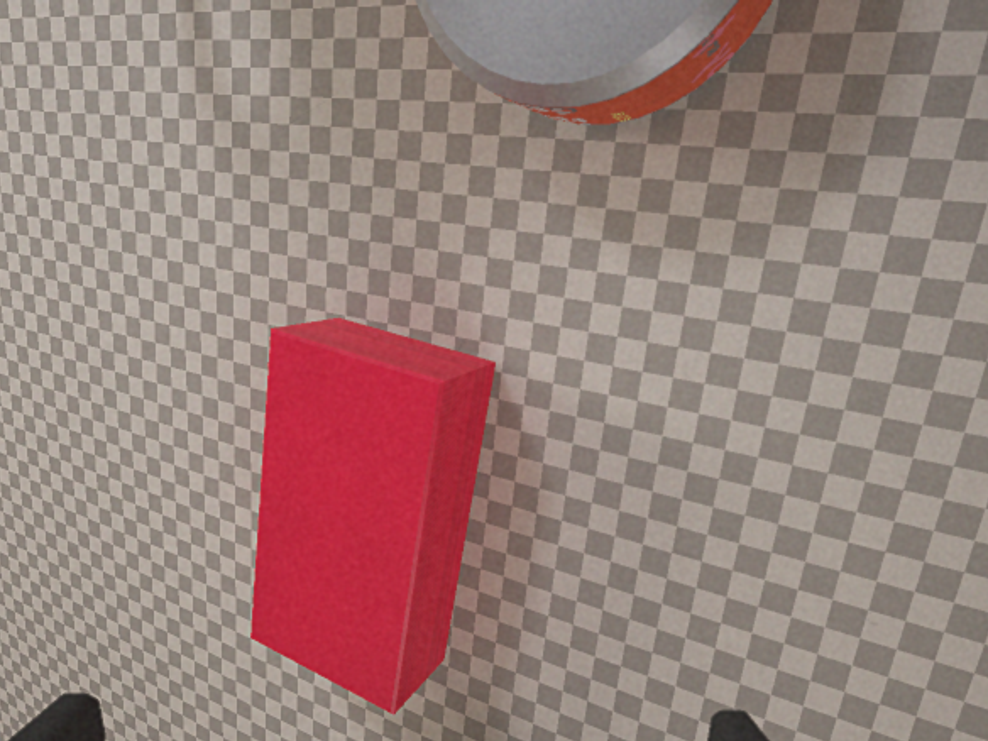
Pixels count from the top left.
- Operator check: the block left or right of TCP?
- Going by the photo, left.
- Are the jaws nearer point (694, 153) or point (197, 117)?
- Pretty sure it's point (694, 153).
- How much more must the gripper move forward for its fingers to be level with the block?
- Roughly 9.0 centimetres.
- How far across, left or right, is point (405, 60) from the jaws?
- Something like 1.1 centimetres to the left.
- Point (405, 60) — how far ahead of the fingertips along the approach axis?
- Looks like 13.2 centimetres.
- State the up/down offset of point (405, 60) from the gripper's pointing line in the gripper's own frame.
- Should be 11.9 centimetres up.
